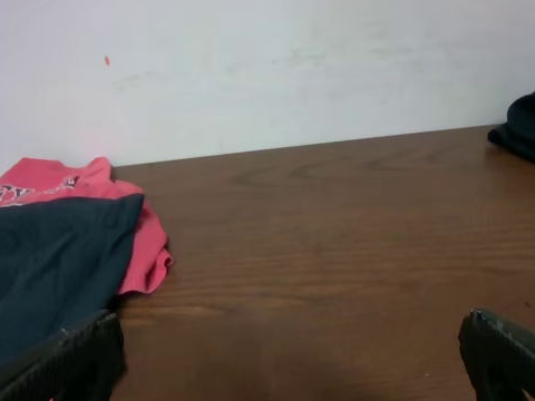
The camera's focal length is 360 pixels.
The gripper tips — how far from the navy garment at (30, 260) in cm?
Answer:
34.3
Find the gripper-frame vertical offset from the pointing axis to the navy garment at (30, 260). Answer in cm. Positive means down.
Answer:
12.5
